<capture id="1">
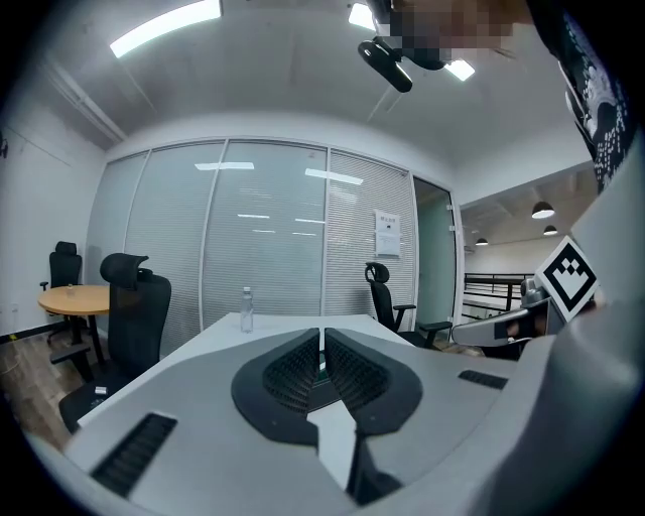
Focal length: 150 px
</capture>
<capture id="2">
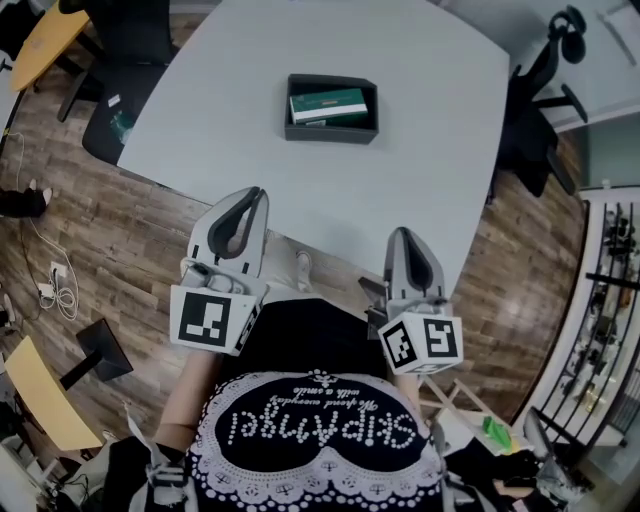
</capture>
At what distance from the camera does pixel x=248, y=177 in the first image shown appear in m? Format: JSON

{"answer_m": 1.27}

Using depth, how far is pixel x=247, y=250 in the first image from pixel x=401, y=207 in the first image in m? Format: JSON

{"answer_m": 1.69}

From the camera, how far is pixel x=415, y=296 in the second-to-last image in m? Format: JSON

{"answer_m": 1.53}

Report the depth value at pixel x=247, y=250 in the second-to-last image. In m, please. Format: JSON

{"answer_m": 1.23}

